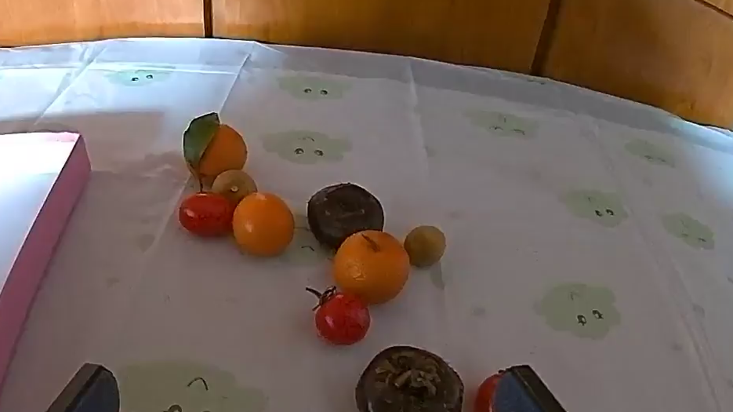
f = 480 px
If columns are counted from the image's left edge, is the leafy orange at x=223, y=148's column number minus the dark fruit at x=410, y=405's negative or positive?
negative

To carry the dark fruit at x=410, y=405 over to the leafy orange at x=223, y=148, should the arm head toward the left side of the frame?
yes

